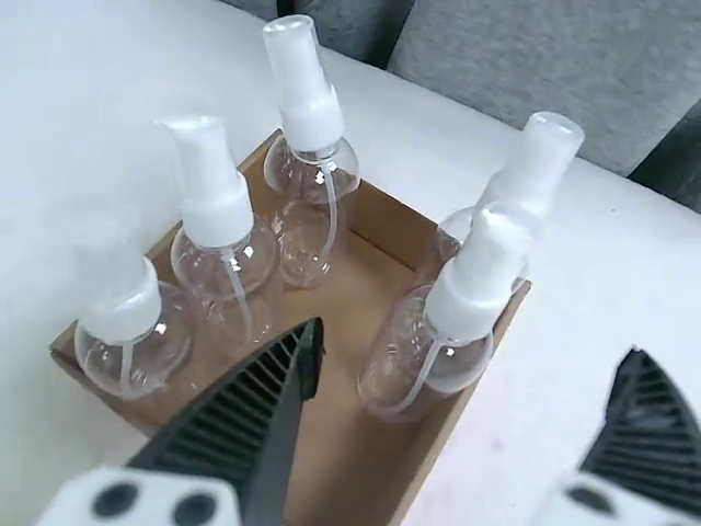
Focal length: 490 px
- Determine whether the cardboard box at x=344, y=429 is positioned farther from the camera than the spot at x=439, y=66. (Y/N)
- N
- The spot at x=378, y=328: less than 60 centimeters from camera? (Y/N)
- Y
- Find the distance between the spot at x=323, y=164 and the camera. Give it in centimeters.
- 19.5 centimeters
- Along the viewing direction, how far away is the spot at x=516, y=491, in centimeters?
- 25.0 centimeters
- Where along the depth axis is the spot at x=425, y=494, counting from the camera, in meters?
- 0.244 meters
